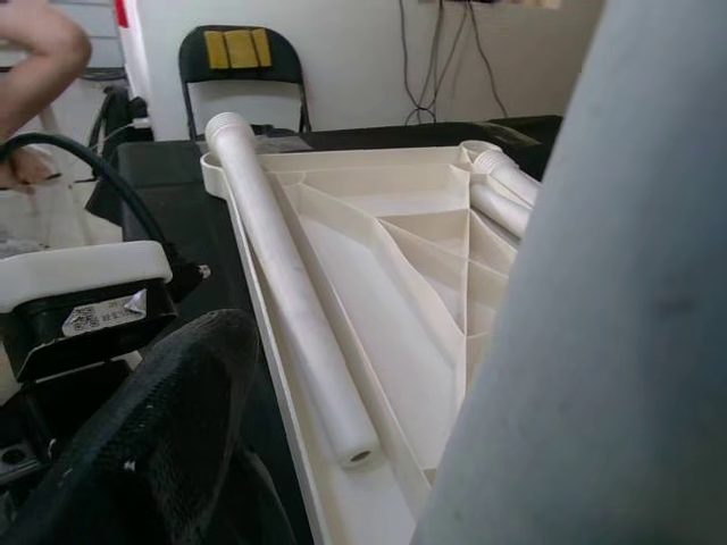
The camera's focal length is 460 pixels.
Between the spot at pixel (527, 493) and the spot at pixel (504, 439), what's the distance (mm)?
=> Around 12 mm, point to point.
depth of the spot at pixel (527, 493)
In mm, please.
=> Its depth is about 61 mm.
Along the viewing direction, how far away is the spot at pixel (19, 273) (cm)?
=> About 10.0 cm from the camera.
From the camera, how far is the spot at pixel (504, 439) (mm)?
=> It's roughly 72 mm from the lens.
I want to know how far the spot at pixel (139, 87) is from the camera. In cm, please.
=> Estimated at 90.2 cm.
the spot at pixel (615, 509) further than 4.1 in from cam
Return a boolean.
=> False
